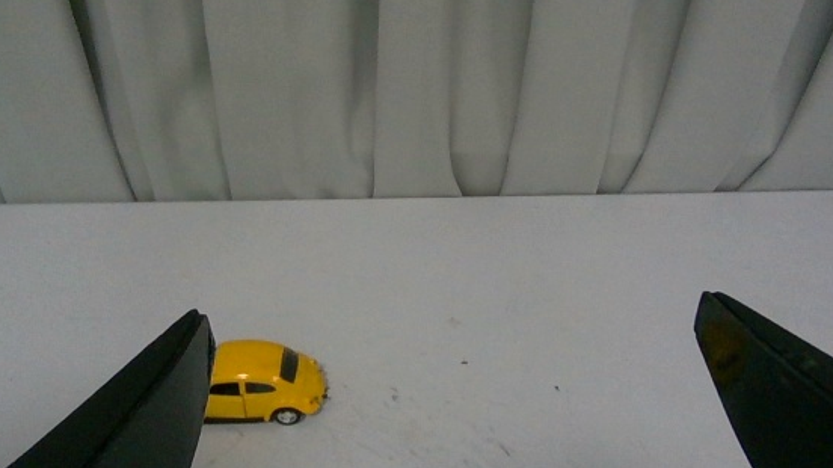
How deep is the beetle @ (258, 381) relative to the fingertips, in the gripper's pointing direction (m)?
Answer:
approx. 0.155 m
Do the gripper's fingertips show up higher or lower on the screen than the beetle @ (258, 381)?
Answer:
higher
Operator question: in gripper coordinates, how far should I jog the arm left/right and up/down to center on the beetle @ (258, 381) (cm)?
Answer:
left by 7.5 cm, down by 19.3 cm
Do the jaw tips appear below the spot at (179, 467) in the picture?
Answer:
no
